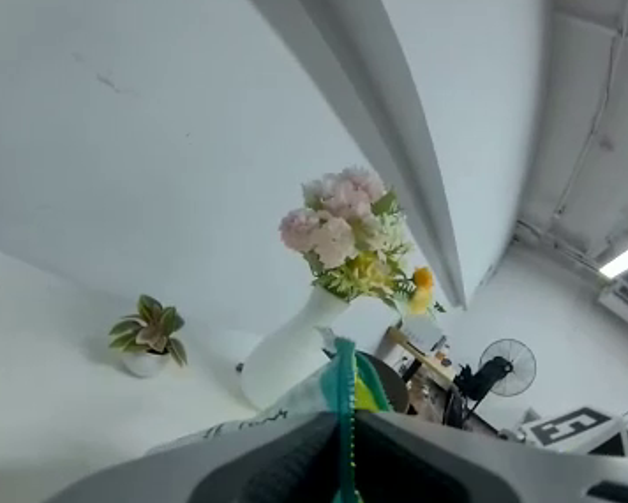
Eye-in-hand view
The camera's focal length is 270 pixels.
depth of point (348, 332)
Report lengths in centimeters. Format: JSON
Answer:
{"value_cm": 146.1}
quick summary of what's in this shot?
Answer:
A tilted wrist-camera view of a white surface with a small potted plant, a white vase of pink and yellow flowers, a teal-edged item at the gripper, and a cluttered room with a black fan behind.
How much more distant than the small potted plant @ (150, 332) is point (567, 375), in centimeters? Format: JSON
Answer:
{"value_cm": 262.8}
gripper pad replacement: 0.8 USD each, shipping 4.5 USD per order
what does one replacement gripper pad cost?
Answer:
0.8 USD
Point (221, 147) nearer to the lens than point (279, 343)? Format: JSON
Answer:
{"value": false}
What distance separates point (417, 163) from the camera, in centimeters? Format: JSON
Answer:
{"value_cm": 98.1}
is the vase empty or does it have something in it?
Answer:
It has a bunch of flowers in it.
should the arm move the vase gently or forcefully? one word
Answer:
Gently
